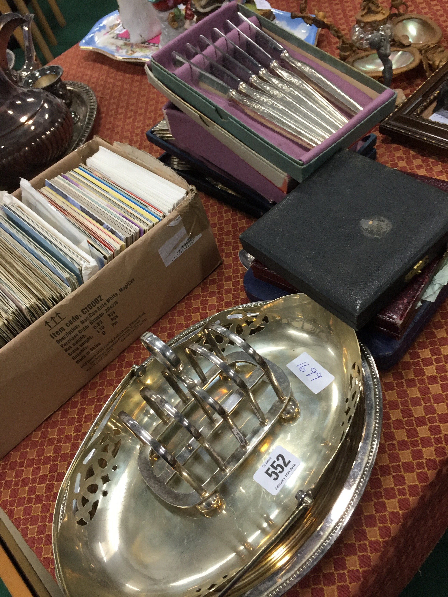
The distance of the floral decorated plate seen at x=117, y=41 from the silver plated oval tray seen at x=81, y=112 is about 16.6 cm.
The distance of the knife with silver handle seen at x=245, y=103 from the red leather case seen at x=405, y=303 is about 29.6 cm.
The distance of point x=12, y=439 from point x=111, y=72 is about 64.2 cm.
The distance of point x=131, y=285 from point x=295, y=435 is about 22.5 cm.
